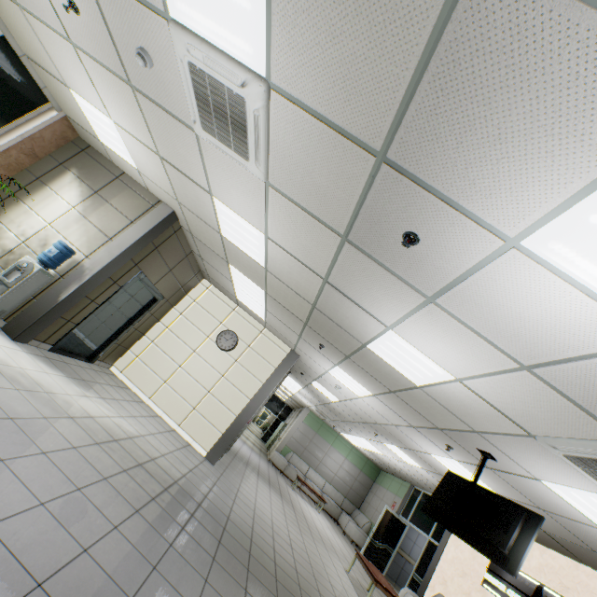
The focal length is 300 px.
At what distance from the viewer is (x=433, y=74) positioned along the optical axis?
4.88ft

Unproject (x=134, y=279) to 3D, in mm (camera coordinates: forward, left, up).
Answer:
(6039, 3312, 387)

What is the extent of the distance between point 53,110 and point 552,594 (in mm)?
13309

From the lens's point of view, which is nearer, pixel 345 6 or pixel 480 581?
pixel 345 6

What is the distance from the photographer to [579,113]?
1260mm

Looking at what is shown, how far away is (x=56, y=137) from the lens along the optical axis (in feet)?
19.1

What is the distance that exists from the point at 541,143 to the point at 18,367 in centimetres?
577

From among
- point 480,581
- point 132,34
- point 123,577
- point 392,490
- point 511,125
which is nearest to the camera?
point 511,125

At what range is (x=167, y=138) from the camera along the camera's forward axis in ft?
12.4

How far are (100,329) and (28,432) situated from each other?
3.83 m

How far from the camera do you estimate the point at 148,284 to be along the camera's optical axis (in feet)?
21.5

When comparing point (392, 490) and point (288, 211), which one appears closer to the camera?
point (288, 211)

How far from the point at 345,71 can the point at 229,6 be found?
91cm

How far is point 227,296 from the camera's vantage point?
8.42 meters

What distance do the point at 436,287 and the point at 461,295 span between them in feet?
0.69

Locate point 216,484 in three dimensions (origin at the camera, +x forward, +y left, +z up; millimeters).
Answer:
(5938, 1624, -3702)

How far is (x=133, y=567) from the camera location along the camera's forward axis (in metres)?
2.48

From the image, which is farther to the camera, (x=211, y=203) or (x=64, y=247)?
(x=64, y=247)

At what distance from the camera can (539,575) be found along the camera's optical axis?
6.28m

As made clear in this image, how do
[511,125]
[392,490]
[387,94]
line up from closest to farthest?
[511,125] < [387,94] < [392,490]

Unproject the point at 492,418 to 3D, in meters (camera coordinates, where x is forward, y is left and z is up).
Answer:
(3.74, -2.43, -1.50)

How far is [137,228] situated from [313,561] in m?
7.70

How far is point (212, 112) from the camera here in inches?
107
